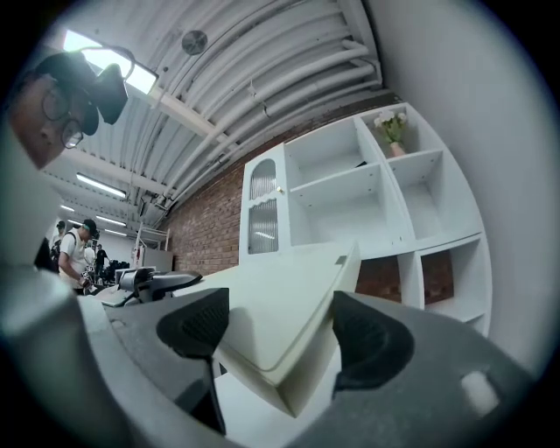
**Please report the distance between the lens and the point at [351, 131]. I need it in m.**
0.585 metres

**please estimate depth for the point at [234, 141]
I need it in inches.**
50.6 inches

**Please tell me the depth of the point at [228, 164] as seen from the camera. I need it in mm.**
1661 millimetres

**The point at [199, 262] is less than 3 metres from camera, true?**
Yep

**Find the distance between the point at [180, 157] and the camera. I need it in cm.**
179.2 centimetres

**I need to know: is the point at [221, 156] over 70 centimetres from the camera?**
Yep

